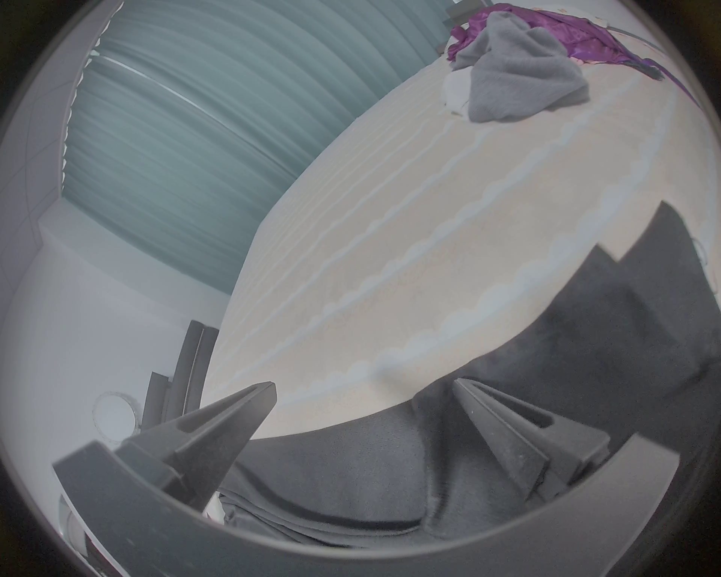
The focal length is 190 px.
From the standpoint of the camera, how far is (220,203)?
4.122 ft

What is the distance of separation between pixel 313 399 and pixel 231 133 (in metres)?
1.553

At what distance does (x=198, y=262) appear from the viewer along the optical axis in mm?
1630

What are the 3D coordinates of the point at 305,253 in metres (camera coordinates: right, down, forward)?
(-0.097, -0.062, 0.338)

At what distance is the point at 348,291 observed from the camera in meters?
0.208

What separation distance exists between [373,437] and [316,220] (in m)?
0.374

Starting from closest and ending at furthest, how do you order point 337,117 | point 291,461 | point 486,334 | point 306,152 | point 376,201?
point 486,334, point 291,461, point 376,201, point 337,117, point 306,152

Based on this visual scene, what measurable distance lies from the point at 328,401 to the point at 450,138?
334mm

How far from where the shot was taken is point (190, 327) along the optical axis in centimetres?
159.7

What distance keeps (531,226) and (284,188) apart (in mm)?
1503

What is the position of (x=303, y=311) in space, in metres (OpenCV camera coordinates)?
(-0.077, 0.031, 0.256)

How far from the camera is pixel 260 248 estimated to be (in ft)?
2.391

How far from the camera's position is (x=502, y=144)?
0.464 ft

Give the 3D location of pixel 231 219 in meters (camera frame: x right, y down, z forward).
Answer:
(-1.071, -0.571, 1.378)

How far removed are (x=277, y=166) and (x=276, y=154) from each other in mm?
84

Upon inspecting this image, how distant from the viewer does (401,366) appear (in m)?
0.131

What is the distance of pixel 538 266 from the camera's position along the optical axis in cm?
9.3

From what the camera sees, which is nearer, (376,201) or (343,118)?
(376,201)

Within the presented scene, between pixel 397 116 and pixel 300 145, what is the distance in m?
0.978

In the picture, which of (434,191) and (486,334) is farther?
(434,191)

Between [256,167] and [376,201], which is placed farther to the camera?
[256,167]

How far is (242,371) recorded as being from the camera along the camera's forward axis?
1.087 ft

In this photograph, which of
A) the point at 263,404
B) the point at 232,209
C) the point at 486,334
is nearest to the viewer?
the point at 263,404
